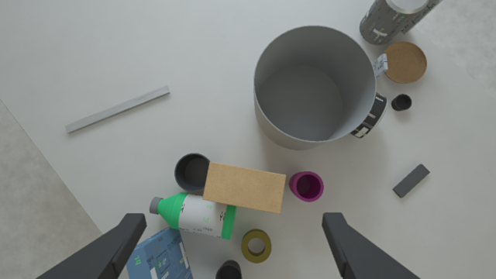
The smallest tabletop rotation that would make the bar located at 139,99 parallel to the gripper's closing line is 22 degrees.
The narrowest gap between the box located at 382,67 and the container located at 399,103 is 51 mm.
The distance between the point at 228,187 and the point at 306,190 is 193 mm.
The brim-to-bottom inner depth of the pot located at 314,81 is 136 mm.
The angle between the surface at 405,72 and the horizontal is 0 degrees.
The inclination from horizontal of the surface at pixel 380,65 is 89 degrees.
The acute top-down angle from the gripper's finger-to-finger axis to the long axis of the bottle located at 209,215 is 11 degrees.
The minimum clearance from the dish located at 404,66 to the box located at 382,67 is 11 mm.
